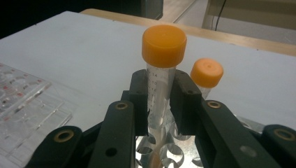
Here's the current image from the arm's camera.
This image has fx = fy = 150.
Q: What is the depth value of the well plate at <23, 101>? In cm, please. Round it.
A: 16 cm
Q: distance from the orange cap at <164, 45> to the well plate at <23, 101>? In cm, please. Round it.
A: 17 cm
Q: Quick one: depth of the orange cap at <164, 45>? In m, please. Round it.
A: 0.06 m
